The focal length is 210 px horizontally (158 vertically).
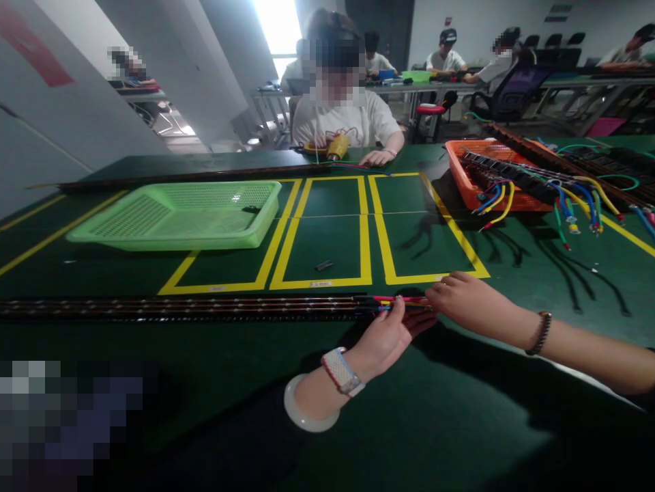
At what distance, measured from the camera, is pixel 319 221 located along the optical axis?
565 mm

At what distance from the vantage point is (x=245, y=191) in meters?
0.620

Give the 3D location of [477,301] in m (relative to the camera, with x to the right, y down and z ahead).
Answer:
(0.182, 0.090, 0.231)

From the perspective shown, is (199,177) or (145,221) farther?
(199,177)

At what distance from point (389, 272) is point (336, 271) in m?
0.107

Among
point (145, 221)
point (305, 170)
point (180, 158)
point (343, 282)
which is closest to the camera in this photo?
point (343, 282)

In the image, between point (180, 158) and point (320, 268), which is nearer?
point (320, 268)

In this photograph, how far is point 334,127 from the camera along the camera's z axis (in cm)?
96.5

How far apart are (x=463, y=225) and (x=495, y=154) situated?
0.472m

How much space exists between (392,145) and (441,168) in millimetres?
226

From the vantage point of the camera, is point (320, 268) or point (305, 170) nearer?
point (320, 268)

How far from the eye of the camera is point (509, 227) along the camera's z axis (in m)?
0.440

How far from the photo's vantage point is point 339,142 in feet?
2.687

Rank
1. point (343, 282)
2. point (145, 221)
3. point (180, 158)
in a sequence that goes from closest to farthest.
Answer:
point (343, 282) → point (145, 221) → point (180, 158)

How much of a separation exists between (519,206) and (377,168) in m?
0.477

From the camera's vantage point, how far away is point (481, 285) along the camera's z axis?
24.4 cm

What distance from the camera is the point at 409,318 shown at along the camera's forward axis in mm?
315

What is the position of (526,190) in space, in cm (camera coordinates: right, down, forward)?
(38.1, -14.1, 34.6)

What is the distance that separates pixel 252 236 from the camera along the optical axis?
0.477 m

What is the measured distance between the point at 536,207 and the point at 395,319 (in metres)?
0.545

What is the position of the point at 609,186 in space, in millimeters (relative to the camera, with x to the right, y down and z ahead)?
(539, -151, 313)

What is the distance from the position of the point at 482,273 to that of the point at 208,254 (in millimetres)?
573

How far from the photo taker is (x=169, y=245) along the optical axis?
1.780ft
